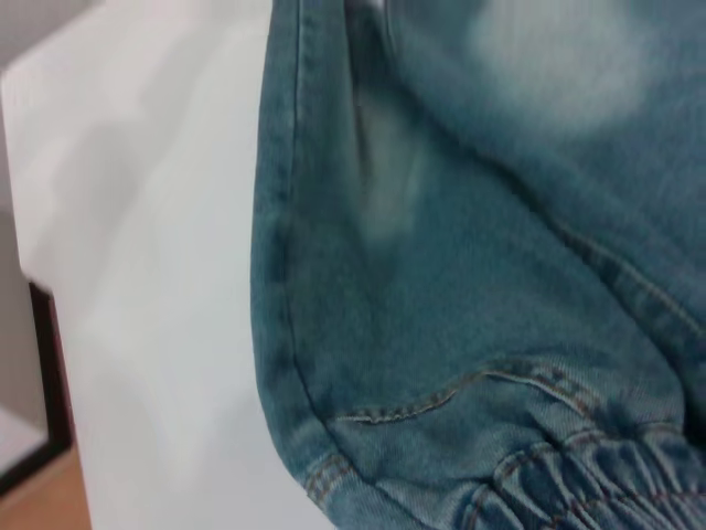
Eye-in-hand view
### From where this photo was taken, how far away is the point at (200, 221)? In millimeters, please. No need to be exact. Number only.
462

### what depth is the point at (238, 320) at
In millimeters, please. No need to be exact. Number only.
394

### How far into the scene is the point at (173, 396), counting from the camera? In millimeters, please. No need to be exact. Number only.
379

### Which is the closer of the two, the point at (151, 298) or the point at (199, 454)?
point at (199, 454)

